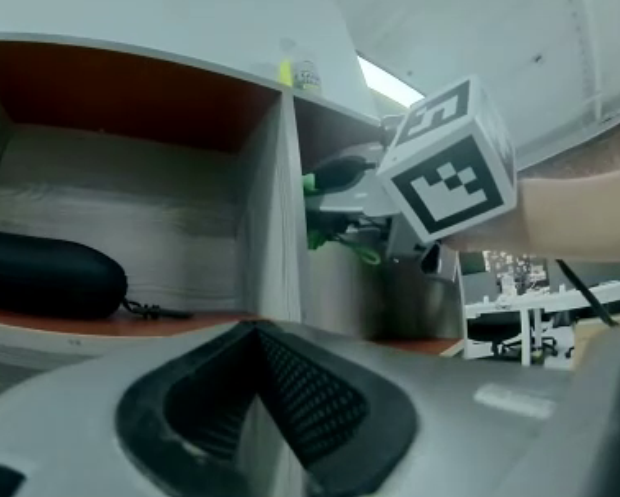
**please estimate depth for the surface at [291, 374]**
Around 93 millimetres

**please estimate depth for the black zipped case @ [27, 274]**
Around 101 millimetres

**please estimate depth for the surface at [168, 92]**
Around 174 millimetres

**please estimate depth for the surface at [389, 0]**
Around 1226 millimetres

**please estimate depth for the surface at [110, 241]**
Around 206 millimetres

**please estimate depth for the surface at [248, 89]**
Around 193 millimetres

